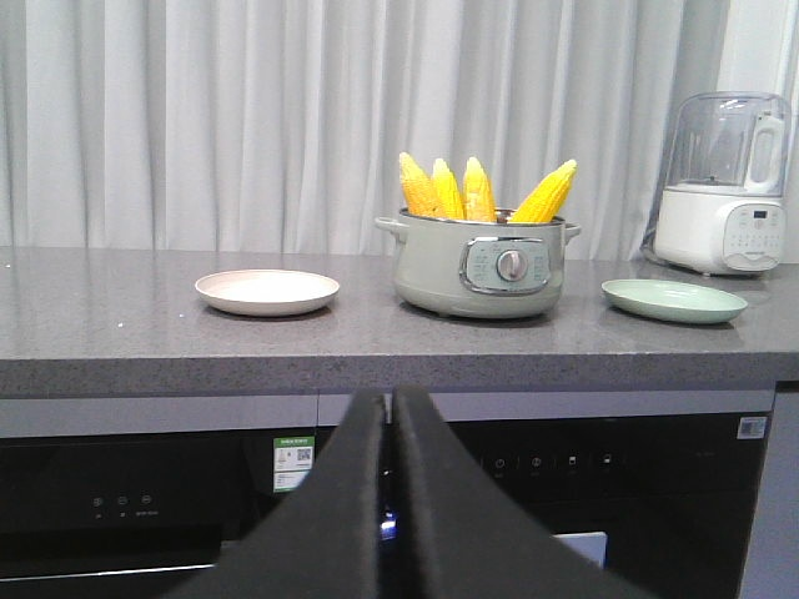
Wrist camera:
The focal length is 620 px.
With x counting up from the image's left edge, would assigning the corn @ (542, 205)'s x to the white blender @ (722, 215) by mistake give an x that is too large or too small? Answer: too small
If a scanner bar swept this photo starting at its right side, which would it pass over sooner, the white blender @ (722, 215) or the corn @ (542, 205)? Answer: the white blender
